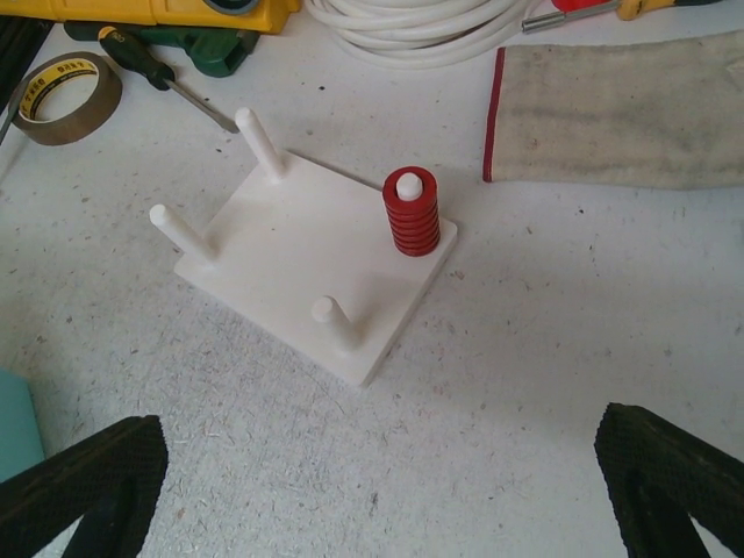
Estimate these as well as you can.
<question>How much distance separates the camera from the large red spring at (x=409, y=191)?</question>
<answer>~23.8 cm.</answer>
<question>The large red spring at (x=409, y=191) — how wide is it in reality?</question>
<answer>~2.8 cm.</answer>
